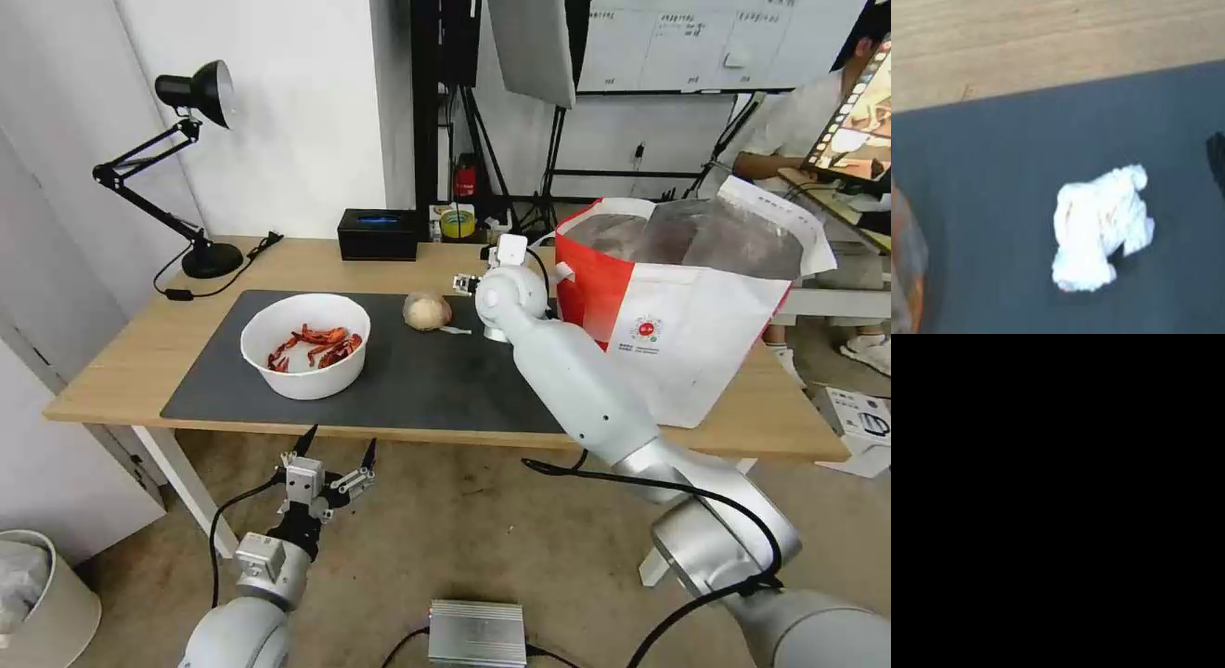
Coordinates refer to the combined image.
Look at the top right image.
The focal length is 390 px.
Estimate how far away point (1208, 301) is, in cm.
18.8
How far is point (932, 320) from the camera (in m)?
0.20
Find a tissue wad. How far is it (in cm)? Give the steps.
Position in the image: (1101, 229)
Opposite edges: (1053, 228), (1154, 228)
Size in pixels = 1154 - 1053 = 101 px
Physical size ≈ 4.9 cm
Depth = focal length · physical size / size in pixels = 390 · 4.9 / 101 = 18.9 cm
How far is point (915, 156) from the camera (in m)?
0.24
